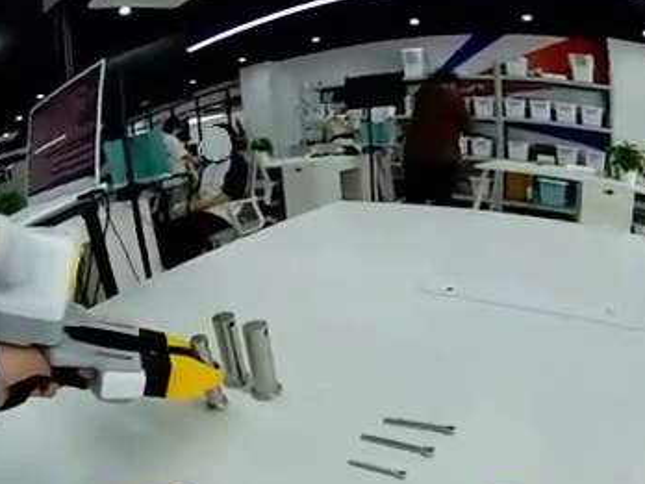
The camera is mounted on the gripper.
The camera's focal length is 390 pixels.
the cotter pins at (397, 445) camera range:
24 centimetres.
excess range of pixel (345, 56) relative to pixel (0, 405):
553 centimetres.
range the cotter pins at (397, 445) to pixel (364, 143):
409 centimetres.
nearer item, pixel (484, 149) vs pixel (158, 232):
Pixel (158, 232).
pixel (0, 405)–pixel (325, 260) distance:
53 centimetres.
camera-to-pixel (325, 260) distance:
66 centimetres.
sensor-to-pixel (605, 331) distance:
36 centimetres.
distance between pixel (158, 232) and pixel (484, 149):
417 centimetres.
